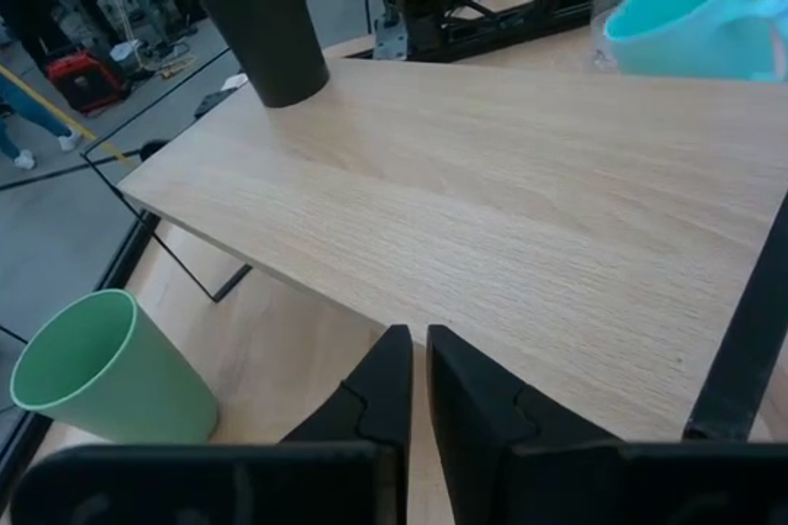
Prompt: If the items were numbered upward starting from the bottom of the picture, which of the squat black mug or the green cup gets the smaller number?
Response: the green cup

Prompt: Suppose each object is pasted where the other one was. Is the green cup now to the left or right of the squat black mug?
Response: right

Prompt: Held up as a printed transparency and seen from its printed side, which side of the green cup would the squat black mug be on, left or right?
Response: right

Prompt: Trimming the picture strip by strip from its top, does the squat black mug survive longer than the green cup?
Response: no

